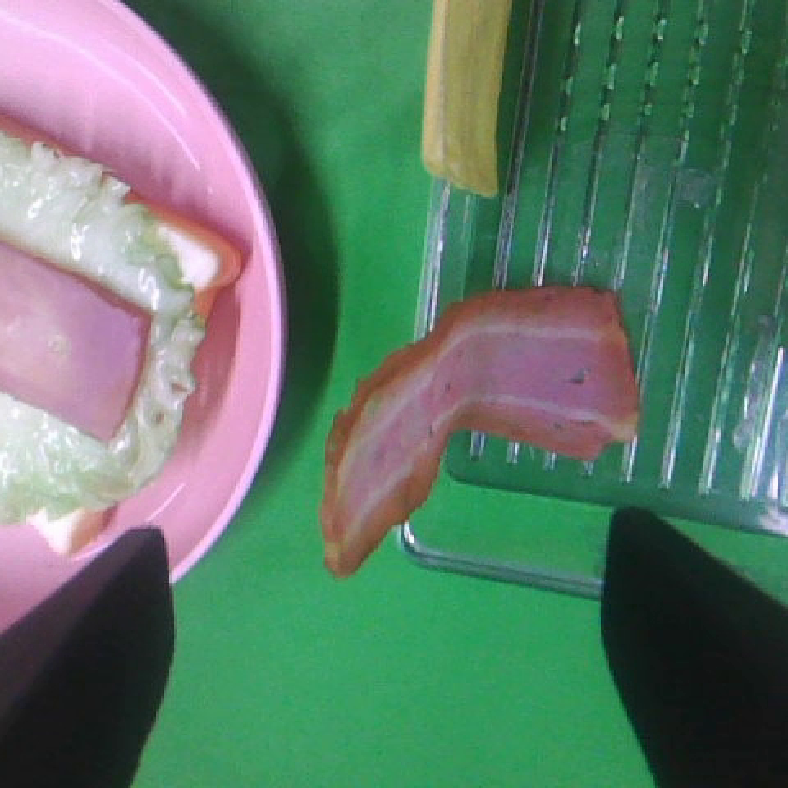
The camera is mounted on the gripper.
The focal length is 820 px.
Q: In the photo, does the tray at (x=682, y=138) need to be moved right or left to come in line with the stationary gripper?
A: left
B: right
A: A
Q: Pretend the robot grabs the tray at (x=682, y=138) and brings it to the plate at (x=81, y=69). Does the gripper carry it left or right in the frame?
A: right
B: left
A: B
